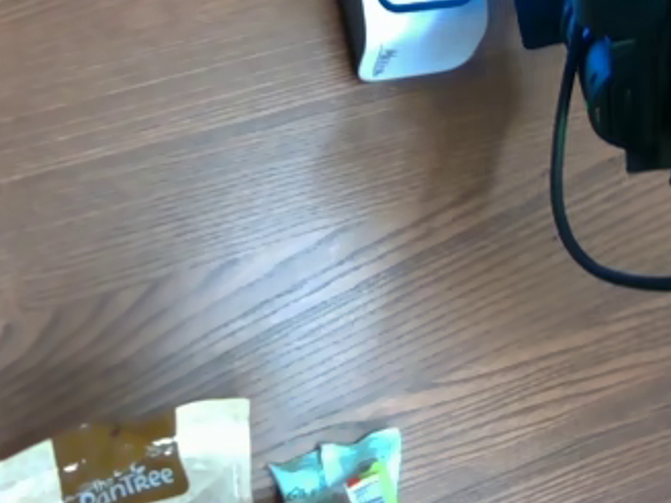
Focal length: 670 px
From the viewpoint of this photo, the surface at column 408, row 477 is 17.9 in away.
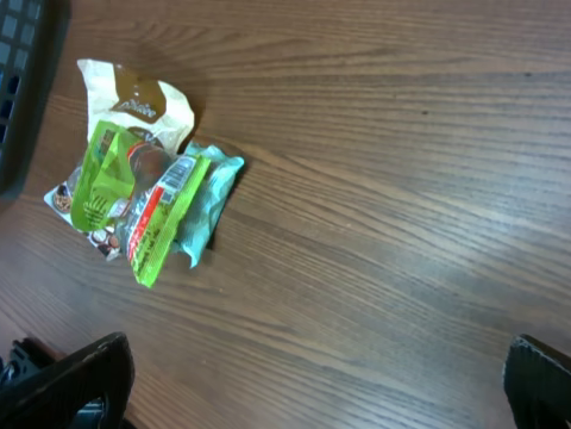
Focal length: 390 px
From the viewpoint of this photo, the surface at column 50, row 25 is 23.6 in away.
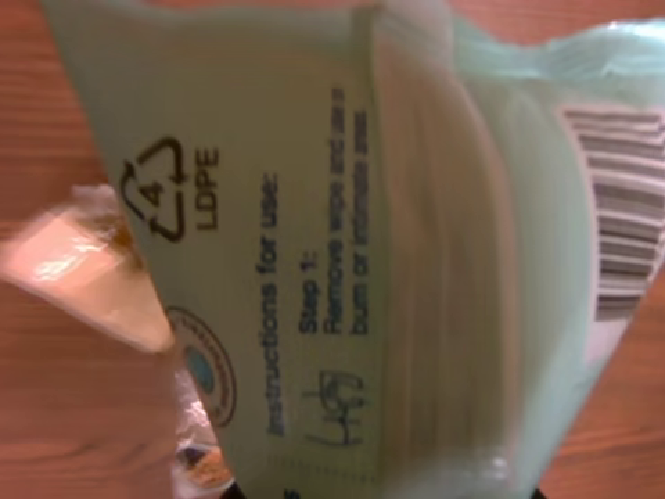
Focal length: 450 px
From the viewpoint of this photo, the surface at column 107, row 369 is 13.2 in away.
